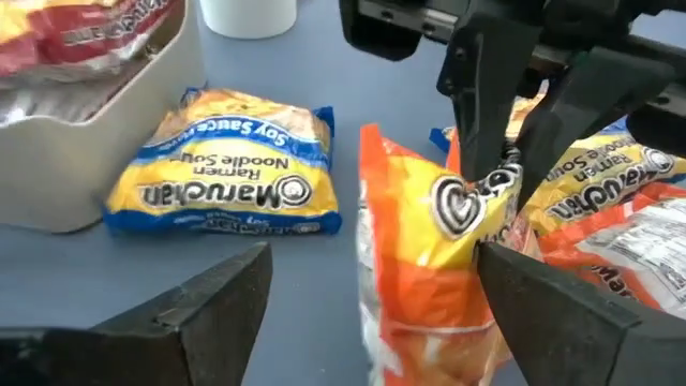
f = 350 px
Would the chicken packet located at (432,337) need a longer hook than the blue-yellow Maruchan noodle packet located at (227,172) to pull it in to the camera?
no
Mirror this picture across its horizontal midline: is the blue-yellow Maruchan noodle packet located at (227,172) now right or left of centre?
left
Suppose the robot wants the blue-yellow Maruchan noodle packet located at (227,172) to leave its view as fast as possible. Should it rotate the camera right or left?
right
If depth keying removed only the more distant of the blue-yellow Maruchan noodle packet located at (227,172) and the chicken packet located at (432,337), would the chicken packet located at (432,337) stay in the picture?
yes
